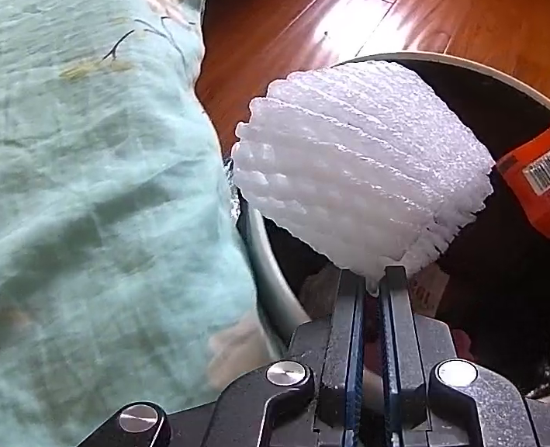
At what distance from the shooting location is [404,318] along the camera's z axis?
0.311 ft

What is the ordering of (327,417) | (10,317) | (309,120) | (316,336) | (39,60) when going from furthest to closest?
(39,60) → (10,317) → (309,120) → (316,336) → (327,417)

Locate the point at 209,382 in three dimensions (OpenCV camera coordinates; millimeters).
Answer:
(-20, 47, 136)

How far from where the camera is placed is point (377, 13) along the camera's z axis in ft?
3.39

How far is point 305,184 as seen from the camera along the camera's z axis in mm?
120

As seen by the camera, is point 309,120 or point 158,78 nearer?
point 309,120

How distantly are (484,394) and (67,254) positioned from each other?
136 millimetres

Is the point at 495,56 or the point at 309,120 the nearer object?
the point at 309,120

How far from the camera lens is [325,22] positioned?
3.258ft

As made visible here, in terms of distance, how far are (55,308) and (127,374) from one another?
3.4 centimetres

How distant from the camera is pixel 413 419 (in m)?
0.07

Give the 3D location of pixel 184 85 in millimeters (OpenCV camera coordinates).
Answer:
(-46, -66, 229)

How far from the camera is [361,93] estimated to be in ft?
0.41

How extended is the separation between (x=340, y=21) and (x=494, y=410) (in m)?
1.06

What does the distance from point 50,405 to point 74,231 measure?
0.06 m

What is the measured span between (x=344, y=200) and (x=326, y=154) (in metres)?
0.01

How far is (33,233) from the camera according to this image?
0.15 metres

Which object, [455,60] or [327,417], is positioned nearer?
[327,417]

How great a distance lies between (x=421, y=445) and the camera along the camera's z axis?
2.65 inches

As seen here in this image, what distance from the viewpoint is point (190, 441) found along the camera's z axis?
0.07m

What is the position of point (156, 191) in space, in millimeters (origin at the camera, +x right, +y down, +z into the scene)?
(-44, -11, 172)

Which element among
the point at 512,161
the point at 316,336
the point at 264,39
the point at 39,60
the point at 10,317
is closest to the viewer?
the point at 316,336

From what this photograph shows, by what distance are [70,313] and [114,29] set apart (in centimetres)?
14.4
